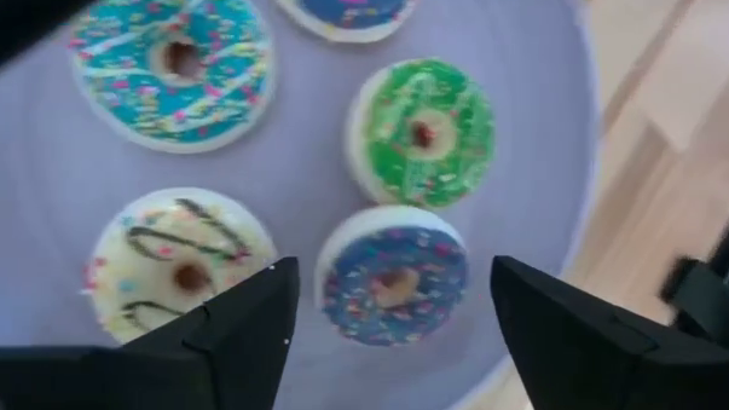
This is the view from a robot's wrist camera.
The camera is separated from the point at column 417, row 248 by 4.5 inches.
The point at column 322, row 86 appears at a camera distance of 4.8 inches.
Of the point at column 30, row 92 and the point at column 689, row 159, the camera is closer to the point at column 30, row 92.
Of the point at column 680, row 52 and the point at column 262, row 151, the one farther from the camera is the point at column 680, row 52.
